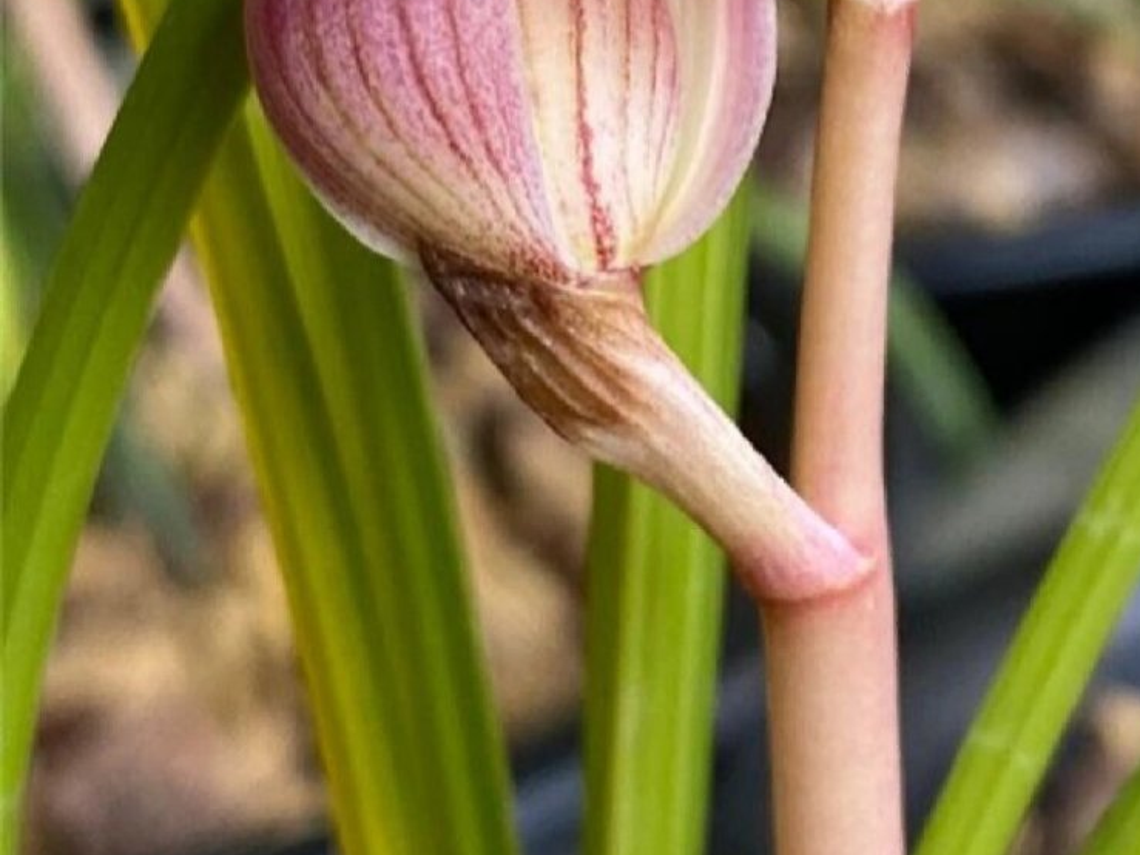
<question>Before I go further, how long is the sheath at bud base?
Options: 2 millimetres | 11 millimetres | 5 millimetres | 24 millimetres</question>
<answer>24 millimetres</answer>
